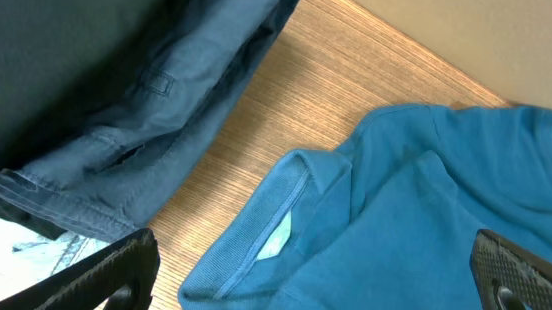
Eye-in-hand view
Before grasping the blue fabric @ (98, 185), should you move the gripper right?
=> no
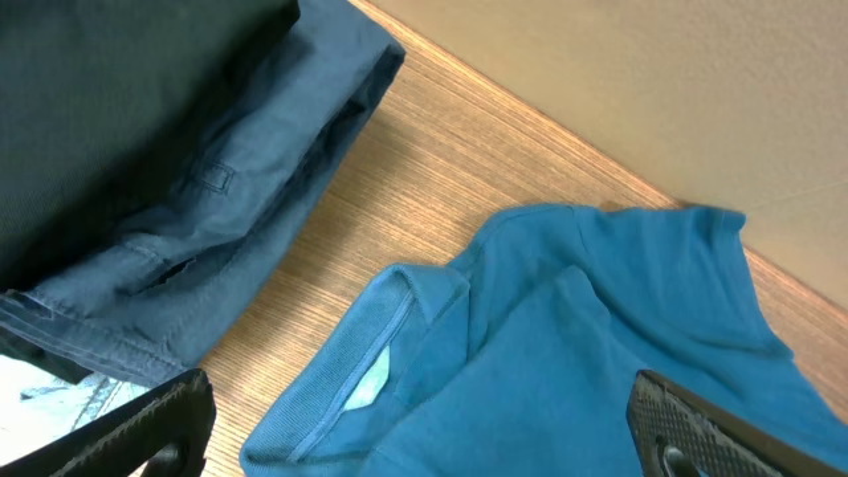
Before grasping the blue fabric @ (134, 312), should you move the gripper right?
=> no
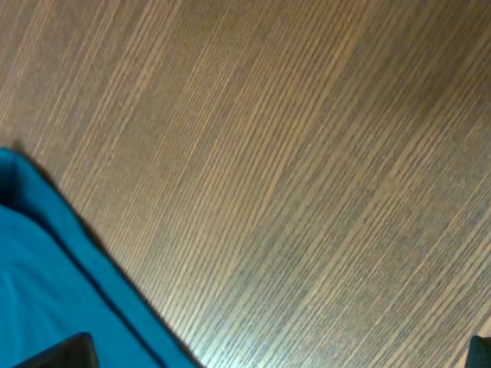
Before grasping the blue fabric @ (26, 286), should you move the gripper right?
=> no
